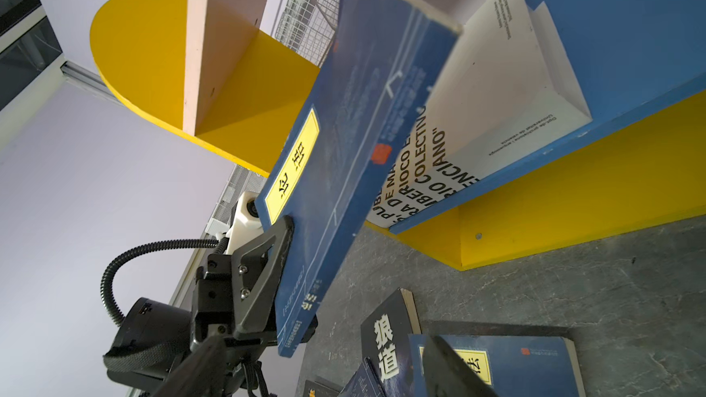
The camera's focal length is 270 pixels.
<question>If you cropped rows off the top of the photo one at a time, which of the black book @ (385, 330) or the navy book @ (396, 38) would disappear first?</question>
<answer>The navy book</answer>
<question>Someone says the navy book @ (396, 38) is nearer to the camera than the black book @ (385, 330). Are they right?</question>
<answer>Yes</answer>
